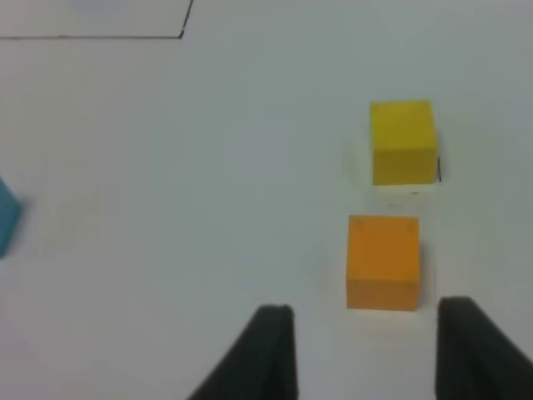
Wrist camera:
If you stood beside the camera facing the same way as the lens, which side is the orange block @ <382, 273> on, left or right? right
To keep the yellow cube @ <404, 136> in view, which half of the photo should you cover, the left or right? left
